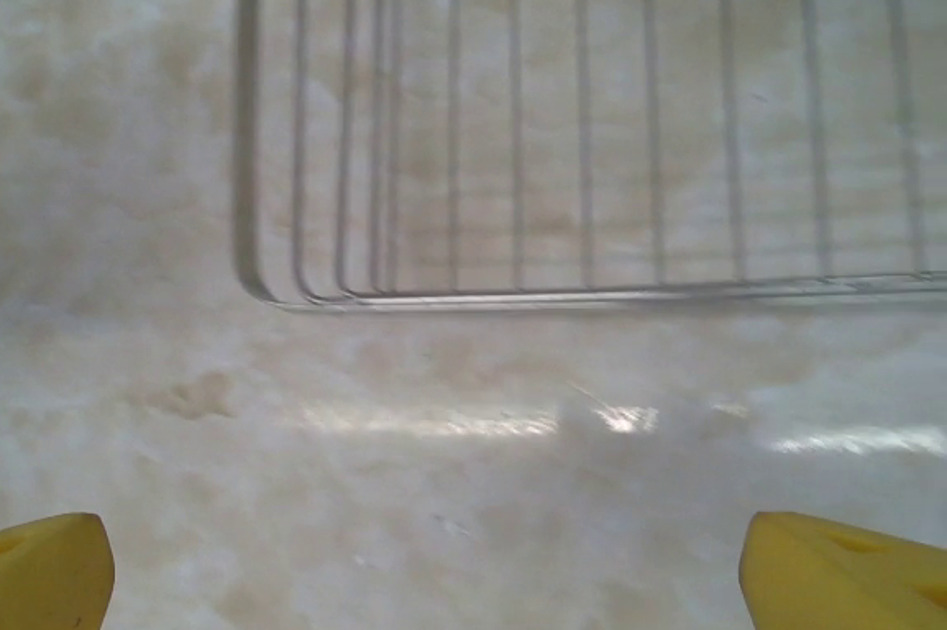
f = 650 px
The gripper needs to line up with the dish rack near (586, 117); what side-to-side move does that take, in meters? right by 0.079 m
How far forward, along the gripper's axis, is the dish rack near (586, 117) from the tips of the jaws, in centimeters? 24.8 cm
